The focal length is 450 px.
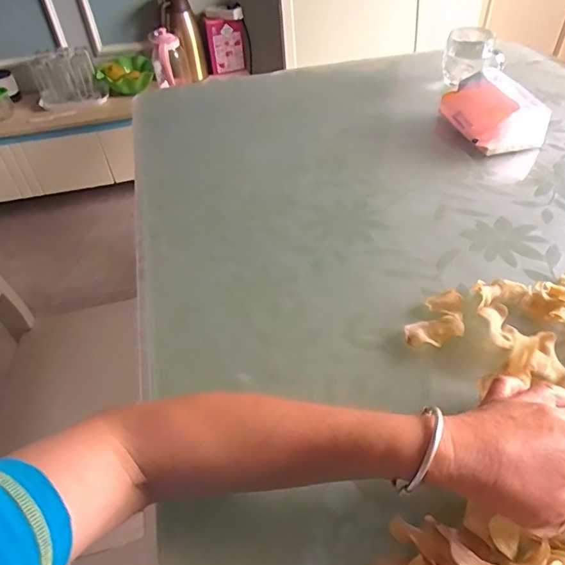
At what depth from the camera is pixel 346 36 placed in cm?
112.5

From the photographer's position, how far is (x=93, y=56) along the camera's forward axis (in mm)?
1458

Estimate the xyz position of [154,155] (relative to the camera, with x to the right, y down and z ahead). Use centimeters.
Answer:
(-17.6, -17.4, 62.1)

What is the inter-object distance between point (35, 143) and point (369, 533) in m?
1.488

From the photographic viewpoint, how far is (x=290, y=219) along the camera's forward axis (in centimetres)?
54.2

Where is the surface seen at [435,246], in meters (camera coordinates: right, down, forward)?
(0.172, -0.041, 0.506)

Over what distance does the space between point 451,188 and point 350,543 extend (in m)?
0.438

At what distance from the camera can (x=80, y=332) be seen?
0.894 metres

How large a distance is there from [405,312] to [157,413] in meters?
0.261

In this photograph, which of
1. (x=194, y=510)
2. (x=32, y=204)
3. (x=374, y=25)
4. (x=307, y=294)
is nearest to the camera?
(x=194, y=510)

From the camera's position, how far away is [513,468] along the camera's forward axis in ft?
0.841

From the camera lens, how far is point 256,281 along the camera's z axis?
0.479 meters

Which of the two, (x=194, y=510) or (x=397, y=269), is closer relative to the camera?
(x=194, y=510)

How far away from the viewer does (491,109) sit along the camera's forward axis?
24.96 inches

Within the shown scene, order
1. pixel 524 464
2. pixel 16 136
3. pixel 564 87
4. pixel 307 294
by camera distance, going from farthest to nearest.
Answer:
pixel 16 136 → pixel 564 87 → pixel 307 294 → pixel 524 464

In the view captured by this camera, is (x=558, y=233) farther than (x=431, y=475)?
Yes

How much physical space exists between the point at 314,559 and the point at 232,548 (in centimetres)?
6.7

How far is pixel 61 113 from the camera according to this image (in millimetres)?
1405

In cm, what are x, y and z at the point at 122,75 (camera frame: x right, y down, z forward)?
(-52.8, -68.3, 149.7)

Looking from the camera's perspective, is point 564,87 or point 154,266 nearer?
point 154,266

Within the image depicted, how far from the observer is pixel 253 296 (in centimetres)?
46.4

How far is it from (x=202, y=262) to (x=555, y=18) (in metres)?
1.843

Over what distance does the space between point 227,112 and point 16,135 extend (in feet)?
3.192
